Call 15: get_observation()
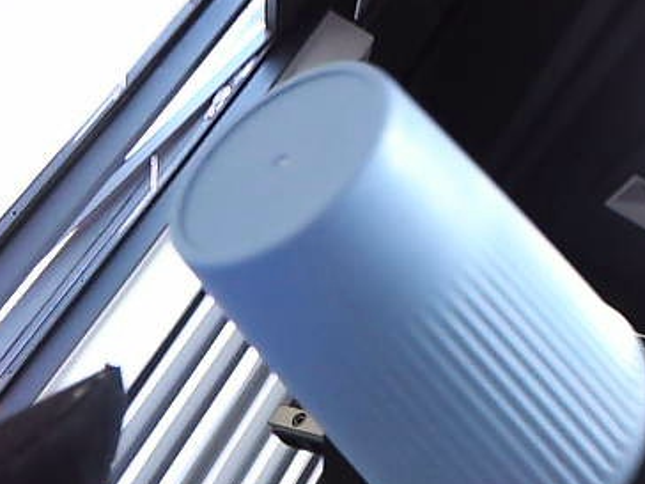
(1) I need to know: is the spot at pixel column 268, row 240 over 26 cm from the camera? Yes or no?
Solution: no
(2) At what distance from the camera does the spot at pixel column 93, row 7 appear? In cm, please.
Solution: approximately 127.8 cm
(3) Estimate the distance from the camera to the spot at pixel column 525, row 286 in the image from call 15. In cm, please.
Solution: approximately 16.3 cm
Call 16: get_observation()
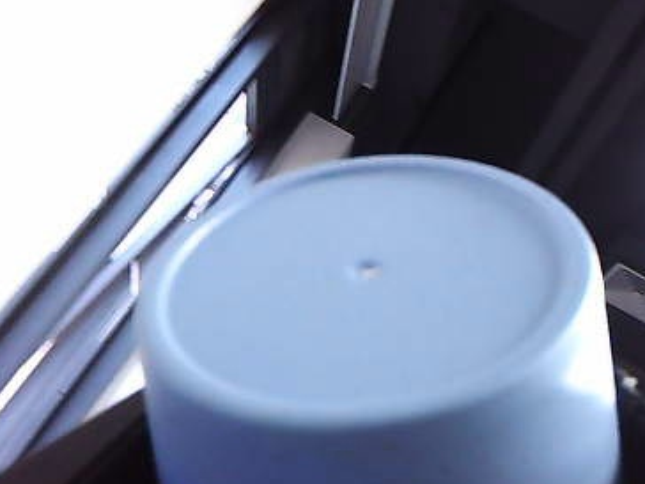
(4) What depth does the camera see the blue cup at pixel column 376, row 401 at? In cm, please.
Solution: approximately 8.2 cm
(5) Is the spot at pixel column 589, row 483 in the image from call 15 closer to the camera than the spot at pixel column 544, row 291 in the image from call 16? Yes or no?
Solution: no
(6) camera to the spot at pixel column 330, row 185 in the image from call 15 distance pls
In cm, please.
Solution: approximately 15.4 cm
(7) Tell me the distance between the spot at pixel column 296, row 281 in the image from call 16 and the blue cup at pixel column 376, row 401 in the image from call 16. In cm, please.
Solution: approximately 2.1 cm
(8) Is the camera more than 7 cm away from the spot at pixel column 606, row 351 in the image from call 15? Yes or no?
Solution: yes
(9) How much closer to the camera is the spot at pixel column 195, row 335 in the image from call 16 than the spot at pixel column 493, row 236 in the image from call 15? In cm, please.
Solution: 7.0 cm
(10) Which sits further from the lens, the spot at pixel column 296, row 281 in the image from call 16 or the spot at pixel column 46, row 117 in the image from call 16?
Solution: the spot at pixel column 46, row 117 in the image from call 16
